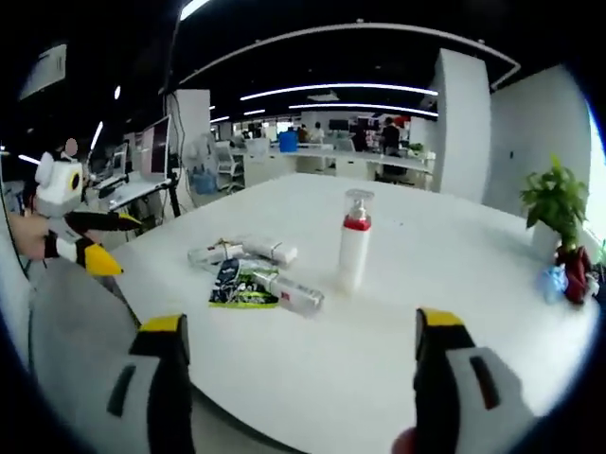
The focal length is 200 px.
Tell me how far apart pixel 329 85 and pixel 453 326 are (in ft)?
17.070

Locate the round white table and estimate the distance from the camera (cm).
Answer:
(379, 350), 20.5 cm

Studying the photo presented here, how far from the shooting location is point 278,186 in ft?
3.148

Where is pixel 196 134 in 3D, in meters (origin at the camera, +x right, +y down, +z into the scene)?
(-2.482, -2.156, 3.854)

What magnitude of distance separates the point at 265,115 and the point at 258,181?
3.288 m

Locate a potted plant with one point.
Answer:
(553,203)

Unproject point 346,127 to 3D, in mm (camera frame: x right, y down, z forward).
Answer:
(1271, -2823, 5072)

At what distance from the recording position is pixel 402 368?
17.3cm

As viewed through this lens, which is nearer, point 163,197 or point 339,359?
point 339,359

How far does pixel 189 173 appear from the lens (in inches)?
145.65

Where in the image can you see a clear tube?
(289,292)

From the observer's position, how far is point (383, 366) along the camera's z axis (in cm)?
18.2

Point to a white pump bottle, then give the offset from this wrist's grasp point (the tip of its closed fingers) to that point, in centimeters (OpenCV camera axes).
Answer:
(355,241), offset (6.3, -3.4, 13.9)

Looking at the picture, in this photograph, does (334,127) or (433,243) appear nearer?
(433,243)

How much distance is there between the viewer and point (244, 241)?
0.429 m

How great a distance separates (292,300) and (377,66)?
4.347 metres

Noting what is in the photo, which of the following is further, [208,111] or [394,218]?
[208,111]

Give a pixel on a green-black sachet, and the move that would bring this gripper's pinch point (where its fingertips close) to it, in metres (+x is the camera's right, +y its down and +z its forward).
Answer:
(234, 284), offset (-0.129, 0.047, 0.195)

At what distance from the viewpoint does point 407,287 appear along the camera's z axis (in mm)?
309

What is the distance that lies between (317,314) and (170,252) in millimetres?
383

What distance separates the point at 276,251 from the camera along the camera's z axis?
38.2 cm

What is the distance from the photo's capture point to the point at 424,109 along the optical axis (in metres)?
4.171
